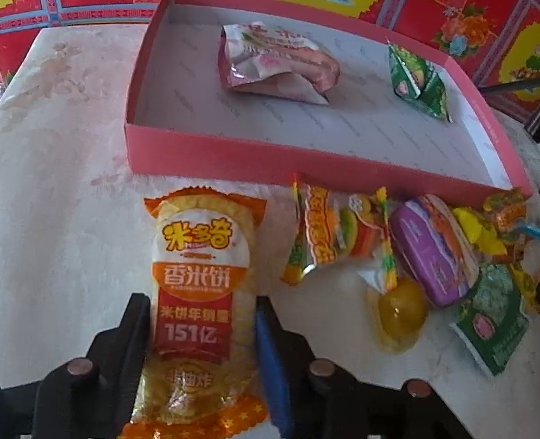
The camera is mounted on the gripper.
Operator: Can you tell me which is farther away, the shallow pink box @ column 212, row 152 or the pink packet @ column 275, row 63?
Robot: the pink packet
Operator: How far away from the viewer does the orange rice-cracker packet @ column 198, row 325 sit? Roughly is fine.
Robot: 10 centimeters
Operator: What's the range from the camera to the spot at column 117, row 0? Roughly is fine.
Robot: 21 centimeters
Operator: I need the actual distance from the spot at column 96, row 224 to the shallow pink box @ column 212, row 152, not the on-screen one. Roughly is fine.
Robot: 6 centimeters
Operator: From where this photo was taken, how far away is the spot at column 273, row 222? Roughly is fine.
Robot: 16 centimeters
